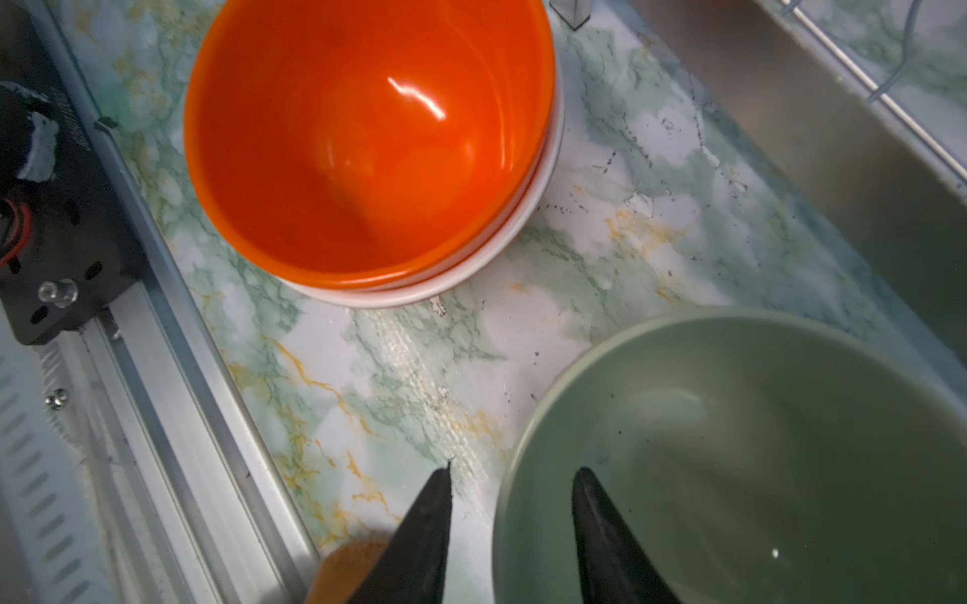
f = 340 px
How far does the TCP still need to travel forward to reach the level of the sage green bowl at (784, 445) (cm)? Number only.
1.8
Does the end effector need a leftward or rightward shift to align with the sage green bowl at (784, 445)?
right
